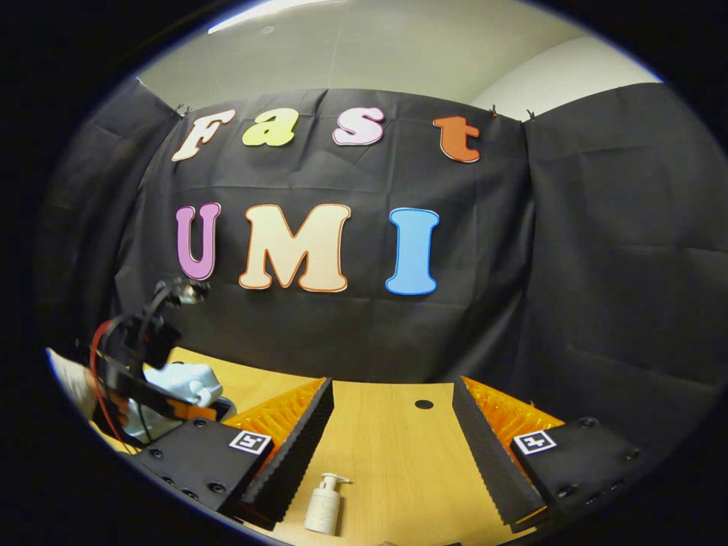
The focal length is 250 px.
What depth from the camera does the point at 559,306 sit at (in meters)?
0.657

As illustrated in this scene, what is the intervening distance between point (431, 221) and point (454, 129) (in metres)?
0.582

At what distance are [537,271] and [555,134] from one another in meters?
0.787

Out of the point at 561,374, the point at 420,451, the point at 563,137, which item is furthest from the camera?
the point at 563,137

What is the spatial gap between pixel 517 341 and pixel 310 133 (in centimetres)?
130.9

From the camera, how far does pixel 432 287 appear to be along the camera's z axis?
0.815m

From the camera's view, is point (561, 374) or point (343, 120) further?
point (343, 120)

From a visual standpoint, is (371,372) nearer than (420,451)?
No

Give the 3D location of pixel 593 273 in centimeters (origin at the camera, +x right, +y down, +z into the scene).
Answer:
(74.6, -0.6, 53.4)

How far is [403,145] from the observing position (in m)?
0.873

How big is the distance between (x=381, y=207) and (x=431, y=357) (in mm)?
635

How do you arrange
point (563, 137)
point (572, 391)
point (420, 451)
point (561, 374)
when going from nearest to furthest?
point (420, 451)
point (572, 391)
point (561, 374)
point (563, 137)

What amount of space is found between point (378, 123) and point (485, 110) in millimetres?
637

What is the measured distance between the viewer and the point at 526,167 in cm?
88.1

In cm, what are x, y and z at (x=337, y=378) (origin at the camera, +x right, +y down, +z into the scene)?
(-10.8, 42.5, 80.1)

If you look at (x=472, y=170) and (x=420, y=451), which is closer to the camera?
(x=420, y=451)

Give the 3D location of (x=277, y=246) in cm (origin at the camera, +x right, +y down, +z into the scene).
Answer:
(-30.1, -10.6, 80.7)

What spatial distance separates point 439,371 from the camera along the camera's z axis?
2.625 ft

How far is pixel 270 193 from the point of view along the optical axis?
83.0 centimetres

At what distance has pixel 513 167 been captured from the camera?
879mm

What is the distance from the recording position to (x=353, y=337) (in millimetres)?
807

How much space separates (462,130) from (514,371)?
1.255 meters

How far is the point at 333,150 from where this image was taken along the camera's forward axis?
86.3 centimetres
